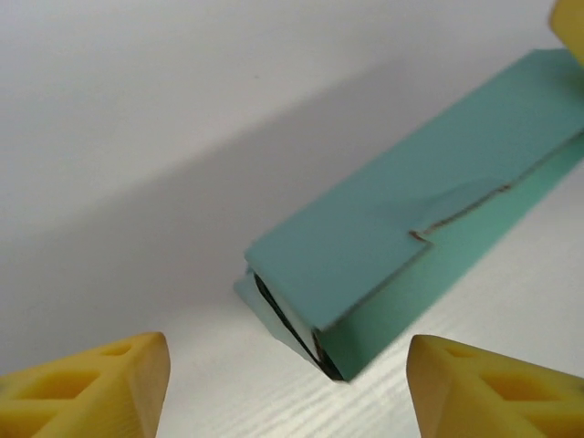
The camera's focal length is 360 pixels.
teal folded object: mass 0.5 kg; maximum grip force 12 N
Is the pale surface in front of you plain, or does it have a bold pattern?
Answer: It looks plain, with no bold pattern.
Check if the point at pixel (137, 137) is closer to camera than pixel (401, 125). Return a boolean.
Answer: true
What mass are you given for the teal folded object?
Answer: 0.5 kg
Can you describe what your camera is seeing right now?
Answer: A teal, folded cardboard-like object with a torn edge lies on a pale surface, with yellow gripper fingers showing at the edges of the view.
